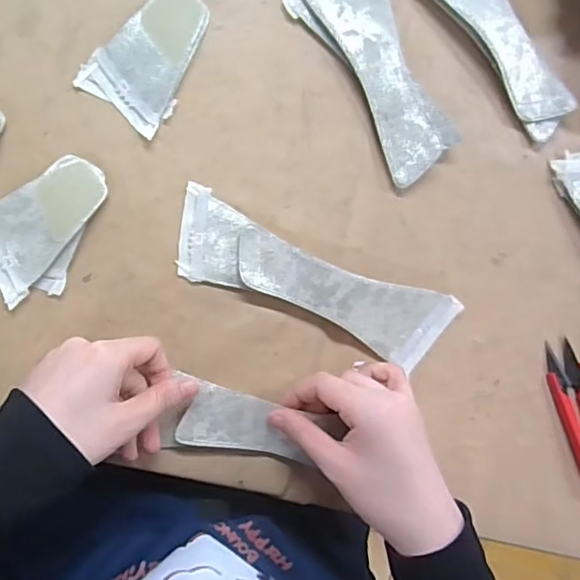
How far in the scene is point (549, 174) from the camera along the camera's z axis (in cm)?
45.1

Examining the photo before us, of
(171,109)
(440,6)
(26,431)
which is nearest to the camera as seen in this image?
(26,431)

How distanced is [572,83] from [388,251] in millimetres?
200

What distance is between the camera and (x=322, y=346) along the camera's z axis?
1.335ft

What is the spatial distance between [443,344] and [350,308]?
3.18 inches

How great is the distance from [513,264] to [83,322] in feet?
1.043

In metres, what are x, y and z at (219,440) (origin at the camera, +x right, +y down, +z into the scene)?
(-0.049, 0.100, 0.380)

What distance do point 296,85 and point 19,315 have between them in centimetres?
24.6

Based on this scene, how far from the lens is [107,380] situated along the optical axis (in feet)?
1.048

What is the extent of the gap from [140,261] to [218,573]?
19.3 cm

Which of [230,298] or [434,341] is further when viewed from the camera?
[434,341]

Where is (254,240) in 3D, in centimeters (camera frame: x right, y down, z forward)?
(-2.6, -3.5, 38.2)

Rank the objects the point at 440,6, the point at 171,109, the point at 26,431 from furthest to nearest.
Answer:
the point at 440,6
the point at 171,109
the point at 26,431

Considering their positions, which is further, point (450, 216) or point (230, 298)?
point (450, 216)

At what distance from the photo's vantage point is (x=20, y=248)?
0.341 metres

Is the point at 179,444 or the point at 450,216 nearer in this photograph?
the point at 179,444

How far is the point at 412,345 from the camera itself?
16.64 inches

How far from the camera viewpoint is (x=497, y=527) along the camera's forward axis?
443 millimetres

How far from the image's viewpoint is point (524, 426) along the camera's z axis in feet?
1.476

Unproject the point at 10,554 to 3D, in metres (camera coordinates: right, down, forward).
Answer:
(-0.190, 0.178, 0.367)

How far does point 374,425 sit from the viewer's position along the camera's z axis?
343 millimetres

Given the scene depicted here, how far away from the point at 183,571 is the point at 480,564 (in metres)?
0.178

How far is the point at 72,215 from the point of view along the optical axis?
346 mm
